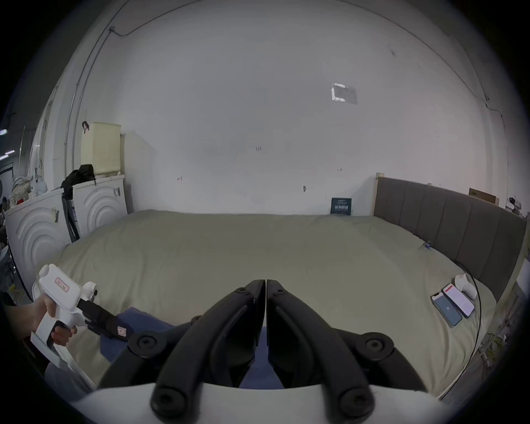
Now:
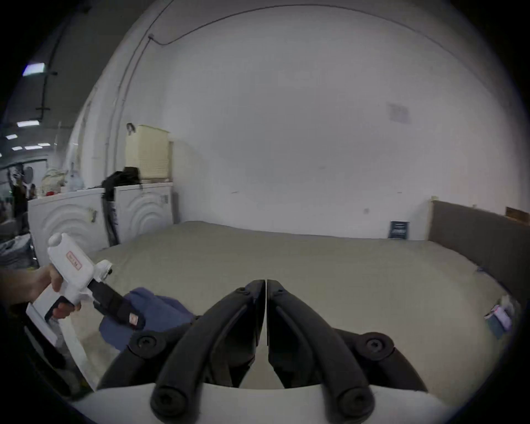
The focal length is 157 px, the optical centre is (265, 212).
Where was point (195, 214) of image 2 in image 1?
[145, 203]
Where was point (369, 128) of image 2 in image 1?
[306, 110]
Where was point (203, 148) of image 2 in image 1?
[150, 139]
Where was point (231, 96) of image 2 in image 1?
[176, 87]
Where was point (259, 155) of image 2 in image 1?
[199, 142]
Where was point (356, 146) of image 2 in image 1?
[290, 128]
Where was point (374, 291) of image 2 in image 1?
[281, 261]
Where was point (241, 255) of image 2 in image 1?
[175, 234]
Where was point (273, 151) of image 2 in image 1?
[211, 137]
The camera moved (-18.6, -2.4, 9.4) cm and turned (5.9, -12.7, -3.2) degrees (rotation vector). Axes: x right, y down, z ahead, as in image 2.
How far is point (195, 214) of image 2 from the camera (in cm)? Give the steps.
Match in image 1: (145, 203)
Lens distortion: too large to triangulate
Depth by eye ≈ 136.7 cm
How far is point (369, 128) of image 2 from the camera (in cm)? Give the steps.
Match in image 1: (306, 110)
Lens distortion: too large to triangulate
Depth by eye ≈ 82.6 cm
